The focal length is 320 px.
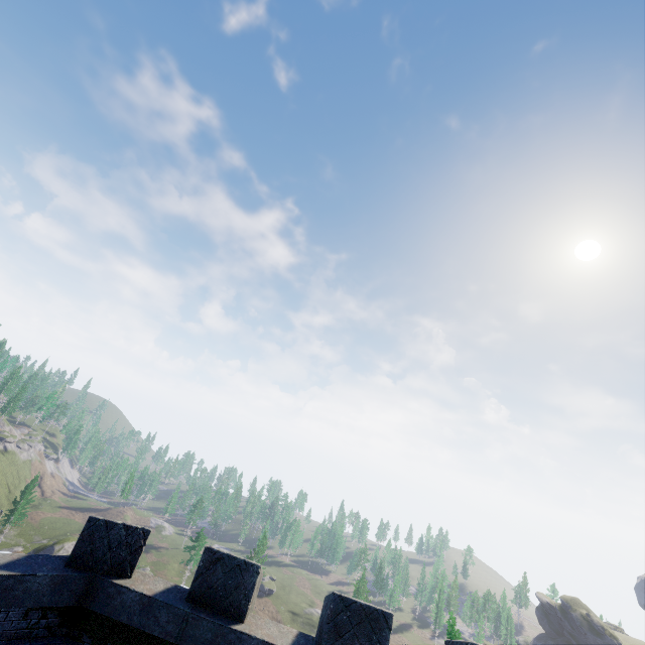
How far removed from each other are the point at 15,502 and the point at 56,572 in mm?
87373

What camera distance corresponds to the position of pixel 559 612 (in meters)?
75.1

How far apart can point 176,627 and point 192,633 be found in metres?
0.35

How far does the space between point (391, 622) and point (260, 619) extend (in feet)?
9.40

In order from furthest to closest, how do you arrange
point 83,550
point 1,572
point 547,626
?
1. point 547,626
2. point 83,550
3. point 1,572

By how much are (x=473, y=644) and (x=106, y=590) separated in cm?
770

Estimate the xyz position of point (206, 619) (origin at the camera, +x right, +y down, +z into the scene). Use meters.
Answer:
(-2.36, 6.02, 6.54)

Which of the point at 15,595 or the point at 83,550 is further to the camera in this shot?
the point at 83,550

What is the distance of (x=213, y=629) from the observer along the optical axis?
6480 mm

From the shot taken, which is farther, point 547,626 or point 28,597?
point 547,626

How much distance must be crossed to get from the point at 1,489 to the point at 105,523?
103876 mm

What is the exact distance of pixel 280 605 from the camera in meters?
77.6

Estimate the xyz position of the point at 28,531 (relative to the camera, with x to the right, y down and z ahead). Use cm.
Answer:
(-6570, 4677, 7212)

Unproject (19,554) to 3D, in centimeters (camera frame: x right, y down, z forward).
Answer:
(-625, 480, 666)

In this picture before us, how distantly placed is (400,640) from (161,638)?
337 ft

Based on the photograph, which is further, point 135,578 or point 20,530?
point 20,530

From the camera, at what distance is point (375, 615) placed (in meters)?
6.84

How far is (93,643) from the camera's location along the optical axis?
6379mm

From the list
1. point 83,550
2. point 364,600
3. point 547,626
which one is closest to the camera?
point 83,550

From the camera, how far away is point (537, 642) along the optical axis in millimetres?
74062

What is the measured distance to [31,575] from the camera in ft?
20.2

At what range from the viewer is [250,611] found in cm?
732

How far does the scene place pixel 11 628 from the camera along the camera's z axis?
5922 mm
